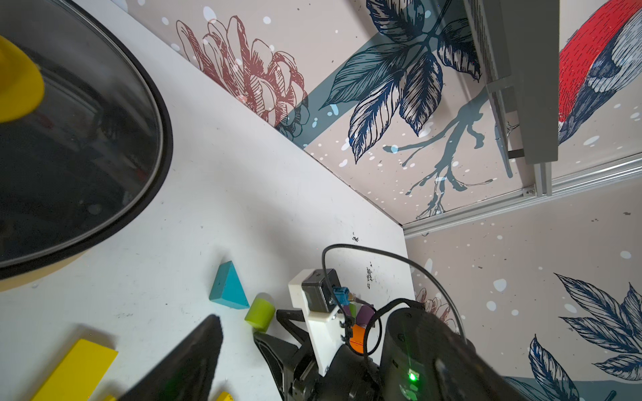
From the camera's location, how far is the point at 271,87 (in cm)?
43.1

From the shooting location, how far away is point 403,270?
2.407 ft

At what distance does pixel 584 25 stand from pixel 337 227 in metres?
0.520

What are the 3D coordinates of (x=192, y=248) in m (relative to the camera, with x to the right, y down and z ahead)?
(-0.153, 0.059, 0.272)

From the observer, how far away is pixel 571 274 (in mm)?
558

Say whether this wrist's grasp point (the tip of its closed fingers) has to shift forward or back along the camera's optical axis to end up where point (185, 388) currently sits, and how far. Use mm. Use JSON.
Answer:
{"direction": "back", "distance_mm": 23}

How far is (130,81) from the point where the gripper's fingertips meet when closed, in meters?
0.206

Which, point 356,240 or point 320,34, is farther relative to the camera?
point 356,240

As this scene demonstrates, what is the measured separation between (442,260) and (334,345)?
0.685 metres

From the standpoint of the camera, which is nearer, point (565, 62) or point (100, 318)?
point (100, 318)

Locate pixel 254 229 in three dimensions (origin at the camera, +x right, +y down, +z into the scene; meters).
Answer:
(-0.100, 0.048, 0.349)

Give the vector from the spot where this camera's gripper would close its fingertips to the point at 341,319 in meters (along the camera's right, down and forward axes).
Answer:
(0.024, 0.076, 0.152)

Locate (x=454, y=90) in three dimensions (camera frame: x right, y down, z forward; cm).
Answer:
(26.6, -19.5, 44.3)

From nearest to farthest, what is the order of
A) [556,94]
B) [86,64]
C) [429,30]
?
[86,64] → [556,94] → [429,30]

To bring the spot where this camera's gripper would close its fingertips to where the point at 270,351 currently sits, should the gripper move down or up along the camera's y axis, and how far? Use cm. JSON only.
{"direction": "down", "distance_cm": 12.2}

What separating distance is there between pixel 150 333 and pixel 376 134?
1.660ft

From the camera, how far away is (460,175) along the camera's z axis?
65.6 cm

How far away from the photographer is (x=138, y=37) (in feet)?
1.003

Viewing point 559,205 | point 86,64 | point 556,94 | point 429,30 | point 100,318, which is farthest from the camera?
point 559,205

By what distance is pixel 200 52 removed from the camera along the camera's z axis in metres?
0.376

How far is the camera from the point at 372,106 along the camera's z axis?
0.472 metres

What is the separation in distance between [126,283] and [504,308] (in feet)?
2.723

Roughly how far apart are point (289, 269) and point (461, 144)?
0.500 metres

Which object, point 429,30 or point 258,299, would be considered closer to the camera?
point 258,299

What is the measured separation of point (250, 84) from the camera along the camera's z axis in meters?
0.422

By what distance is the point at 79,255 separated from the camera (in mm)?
122

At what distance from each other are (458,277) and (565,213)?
320 millimetres
